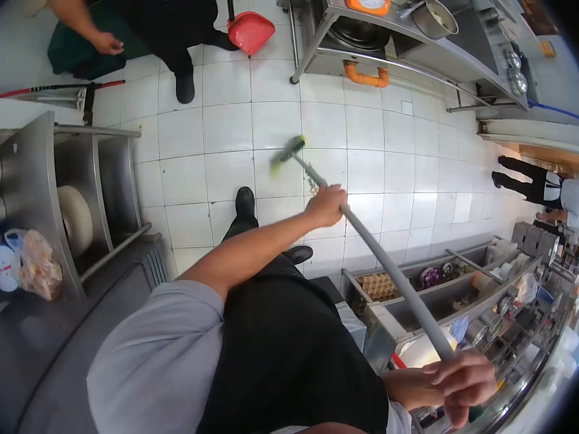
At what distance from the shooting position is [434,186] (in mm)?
1623

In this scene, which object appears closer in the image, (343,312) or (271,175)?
(343,312)

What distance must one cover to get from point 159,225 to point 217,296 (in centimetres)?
130.5

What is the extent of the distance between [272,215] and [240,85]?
2.807 ft

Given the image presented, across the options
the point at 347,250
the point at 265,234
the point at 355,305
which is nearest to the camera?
the point at 265,234

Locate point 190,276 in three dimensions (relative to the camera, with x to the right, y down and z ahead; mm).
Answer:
(-180, 110, 370)

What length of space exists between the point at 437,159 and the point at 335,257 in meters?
1.243

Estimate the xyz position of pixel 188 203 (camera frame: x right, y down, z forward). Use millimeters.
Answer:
(-649, -90, 1330)

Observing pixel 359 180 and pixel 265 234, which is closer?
pixel 265 234

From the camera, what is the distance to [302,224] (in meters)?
0.501

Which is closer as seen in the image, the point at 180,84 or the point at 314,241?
the point at 180,84

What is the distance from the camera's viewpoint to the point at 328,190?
0.629 meters

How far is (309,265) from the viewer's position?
157.5 cm

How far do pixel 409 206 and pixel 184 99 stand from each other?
5.938 feet

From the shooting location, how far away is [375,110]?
54.09 inches

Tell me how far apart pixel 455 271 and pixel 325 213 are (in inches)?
77.35

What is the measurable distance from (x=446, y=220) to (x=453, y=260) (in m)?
0.421

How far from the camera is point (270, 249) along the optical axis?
0.439 m

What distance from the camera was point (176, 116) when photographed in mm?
1159

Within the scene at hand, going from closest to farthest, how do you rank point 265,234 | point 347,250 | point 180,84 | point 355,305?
point 265,234 → point 180,84 → point 355,305 → point 347,250

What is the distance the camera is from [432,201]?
165.5 centimetres

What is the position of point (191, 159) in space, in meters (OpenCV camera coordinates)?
(-0.610, -0.365, 1.273)

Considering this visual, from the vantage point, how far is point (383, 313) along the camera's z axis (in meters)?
1.043
